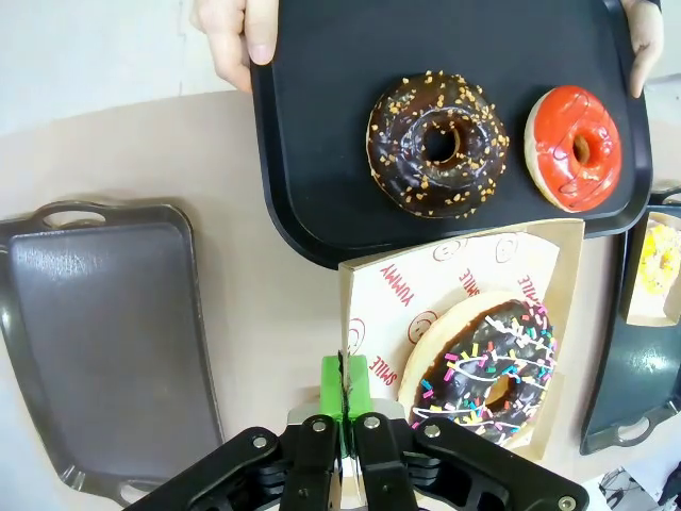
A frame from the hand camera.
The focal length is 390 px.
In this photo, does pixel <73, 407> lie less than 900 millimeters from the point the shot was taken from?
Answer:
Yes.
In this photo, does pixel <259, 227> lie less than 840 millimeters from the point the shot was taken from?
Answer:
Yes.
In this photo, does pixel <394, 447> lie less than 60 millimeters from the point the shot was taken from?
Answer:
No.
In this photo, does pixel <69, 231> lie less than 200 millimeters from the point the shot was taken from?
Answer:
No.
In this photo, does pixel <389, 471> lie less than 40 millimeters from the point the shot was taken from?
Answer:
No.
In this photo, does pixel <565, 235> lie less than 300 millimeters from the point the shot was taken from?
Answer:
Yes.
